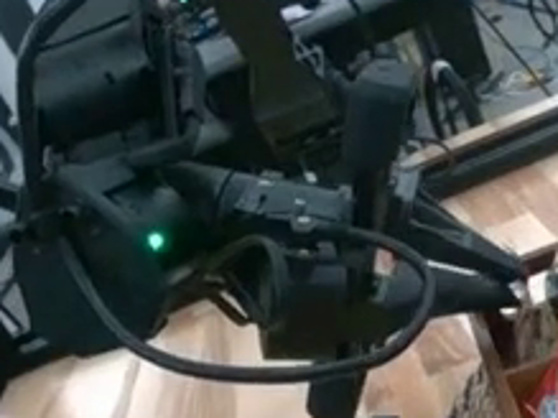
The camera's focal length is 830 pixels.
1. Which one is less deep in the scene, the spot at pixel 421,21 or the spot at pixel 380,337?
the spot at pixel 380,337
2. does the spot at pixel 467,164 exceed 200cm in distance from the camera
True or false?
false
3. Is the distance from the camera to the spot at pixel 296,138 smaller than the distance from the camera to the spot at pixel 64,245? True or false?
false
4. What's the camera depth reading for the spot at pixel 487,289? Use centimetres.
40.3cm
5. the depth at the spot at pixel 467,263? Use centimetres.
39.8cm
